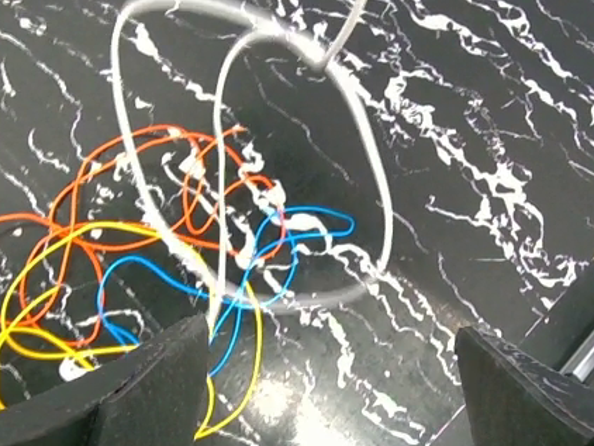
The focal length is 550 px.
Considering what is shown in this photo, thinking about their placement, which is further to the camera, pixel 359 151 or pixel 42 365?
pixel 359 151

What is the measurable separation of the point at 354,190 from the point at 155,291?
0.159 m

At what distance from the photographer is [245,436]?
1.130 ft

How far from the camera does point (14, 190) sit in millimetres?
384

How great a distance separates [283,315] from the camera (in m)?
0.374

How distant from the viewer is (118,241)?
0.380 m

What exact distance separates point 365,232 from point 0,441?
34.5 centimetres

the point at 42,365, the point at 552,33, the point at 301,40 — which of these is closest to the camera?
the point at 42,365

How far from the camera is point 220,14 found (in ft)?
1.482

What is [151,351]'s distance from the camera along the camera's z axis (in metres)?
0.116

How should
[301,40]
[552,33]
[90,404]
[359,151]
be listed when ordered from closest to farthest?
[90,404], [359,151], [301,40], [552,33]

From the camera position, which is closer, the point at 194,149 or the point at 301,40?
the point at 194,149

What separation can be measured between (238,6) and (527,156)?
0.263 meters

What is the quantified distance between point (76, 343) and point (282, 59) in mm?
258

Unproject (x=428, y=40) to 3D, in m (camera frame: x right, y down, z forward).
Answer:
(0.112, -0.155, 0.468)

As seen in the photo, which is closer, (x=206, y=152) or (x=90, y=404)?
(x=90, y=404)

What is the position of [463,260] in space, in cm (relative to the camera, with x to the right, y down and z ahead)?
(12.5, 2.8, 40.3)

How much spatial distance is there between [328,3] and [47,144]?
247 millimetres

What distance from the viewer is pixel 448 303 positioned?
39.0 centimetres

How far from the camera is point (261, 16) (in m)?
0.456

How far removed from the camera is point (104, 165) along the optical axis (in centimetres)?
39.6

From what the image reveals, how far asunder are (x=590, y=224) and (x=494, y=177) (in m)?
0.088

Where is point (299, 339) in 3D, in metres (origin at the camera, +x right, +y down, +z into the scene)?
(0.002, 0.079, 0.369)
